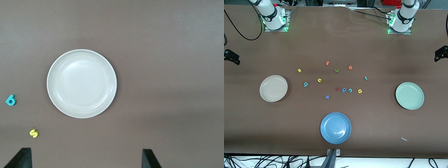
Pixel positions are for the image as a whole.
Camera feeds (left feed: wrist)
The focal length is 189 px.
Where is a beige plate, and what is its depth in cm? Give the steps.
Pixel: (81, 83)
Edges: (47, 83), (116, 83)
Size in pixels = 116 − 47 = 69 px
Actual size ≈ 19.9 cm
Distance = focal length × actual size ÷ size in pixels = 189 × 19.9 ÷ 69 = 54.5 cm
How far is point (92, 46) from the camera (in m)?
0.543
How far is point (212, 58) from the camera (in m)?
0.545
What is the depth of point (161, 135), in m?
0.580
